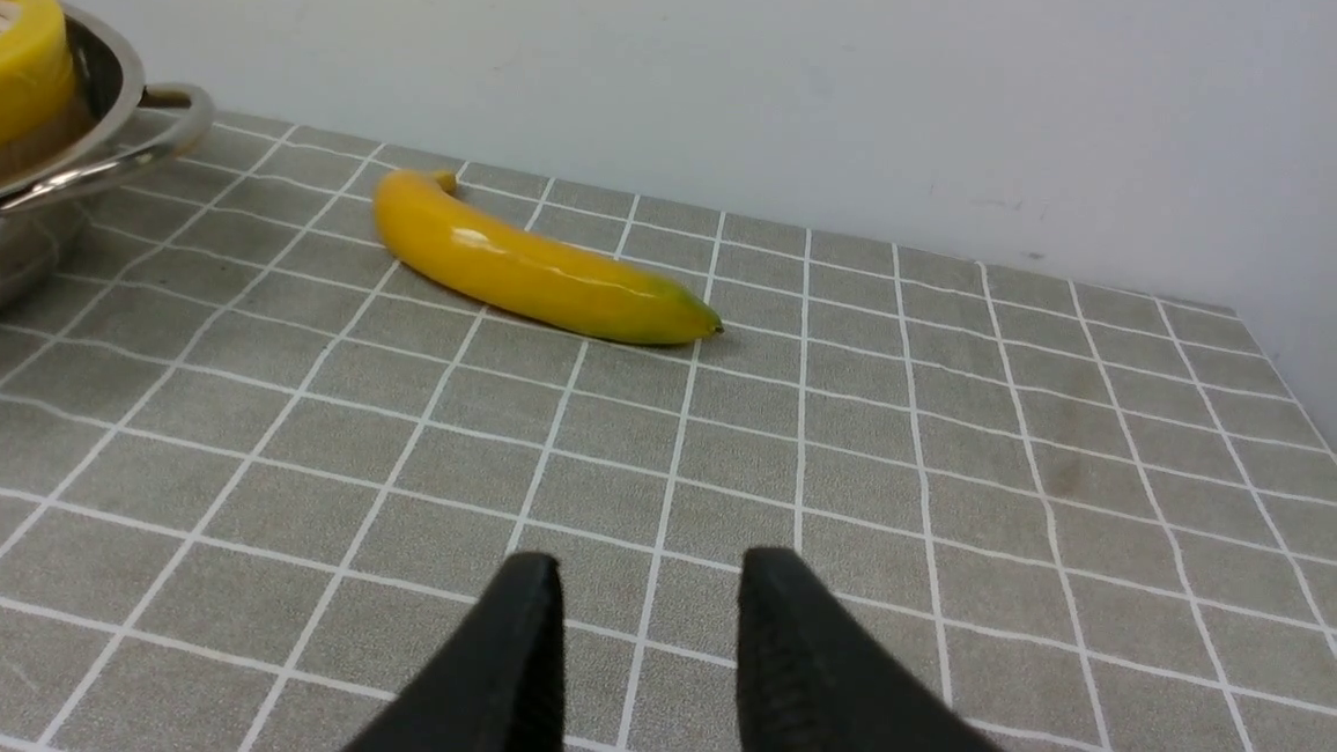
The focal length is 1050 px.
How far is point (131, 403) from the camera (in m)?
0.398
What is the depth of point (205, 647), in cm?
31.1
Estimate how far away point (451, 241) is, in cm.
47.5
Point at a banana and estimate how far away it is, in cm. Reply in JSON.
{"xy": [532, 275], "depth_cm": 46.5}
